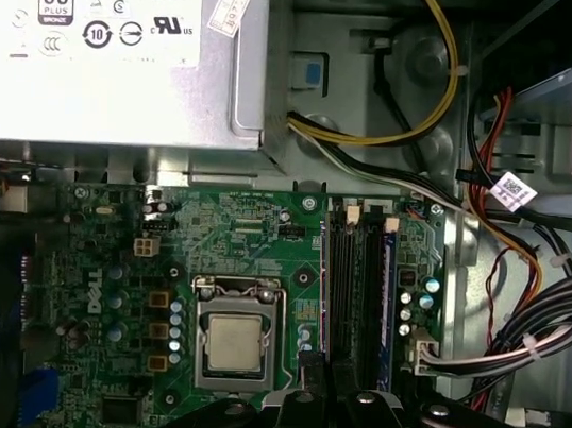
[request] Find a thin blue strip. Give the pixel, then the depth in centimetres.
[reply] x=388, y=294, 23 cm
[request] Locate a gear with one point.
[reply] Not in frame.
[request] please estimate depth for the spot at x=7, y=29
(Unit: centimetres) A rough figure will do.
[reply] 10
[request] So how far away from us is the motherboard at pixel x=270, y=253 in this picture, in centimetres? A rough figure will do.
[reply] 24
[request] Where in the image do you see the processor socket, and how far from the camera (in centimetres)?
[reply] x=235, y=341, 24 cm
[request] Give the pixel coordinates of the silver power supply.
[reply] x=102, y=39
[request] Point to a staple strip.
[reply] Not in the image.
